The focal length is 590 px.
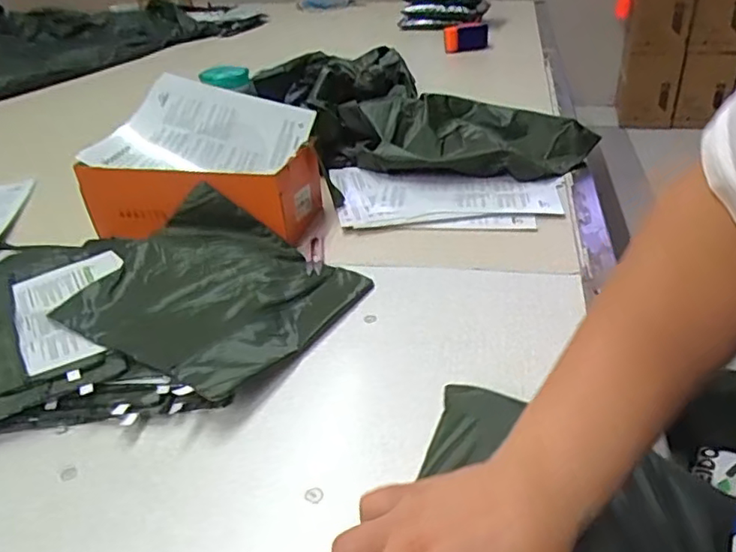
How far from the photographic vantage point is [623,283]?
327 millimetres

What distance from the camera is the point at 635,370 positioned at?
0.30m

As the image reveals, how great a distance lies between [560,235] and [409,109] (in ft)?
1.40

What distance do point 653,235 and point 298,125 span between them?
65.3cm

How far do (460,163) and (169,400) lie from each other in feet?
2.08

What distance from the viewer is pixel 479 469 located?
1.059ft

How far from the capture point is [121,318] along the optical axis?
678 mm

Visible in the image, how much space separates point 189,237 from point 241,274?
0.10m

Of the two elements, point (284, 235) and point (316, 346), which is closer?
point (316, 346)

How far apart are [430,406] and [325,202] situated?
495mm

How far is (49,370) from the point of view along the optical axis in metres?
0.61

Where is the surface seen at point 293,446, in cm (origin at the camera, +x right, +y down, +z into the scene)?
(-6.5, 15.2, 53.3)

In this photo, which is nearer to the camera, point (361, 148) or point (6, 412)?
point (6, 412)

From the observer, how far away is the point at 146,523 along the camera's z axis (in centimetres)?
47.8

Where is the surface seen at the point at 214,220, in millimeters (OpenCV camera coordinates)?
(-200, -74, 797)

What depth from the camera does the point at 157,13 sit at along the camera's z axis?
2176 mm

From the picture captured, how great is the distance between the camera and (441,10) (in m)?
2.67

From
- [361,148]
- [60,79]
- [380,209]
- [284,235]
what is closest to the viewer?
[284,235]

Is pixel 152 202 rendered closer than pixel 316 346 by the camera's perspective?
No

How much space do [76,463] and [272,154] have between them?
527mm

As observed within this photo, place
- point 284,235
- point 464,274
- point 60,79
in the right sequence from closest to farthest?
point 464,274, point 284,235, point 60,79

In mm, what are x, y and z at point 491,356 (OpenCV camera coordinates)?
(133, 86, 626)

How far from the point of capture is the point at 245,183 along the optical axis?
2.542ft
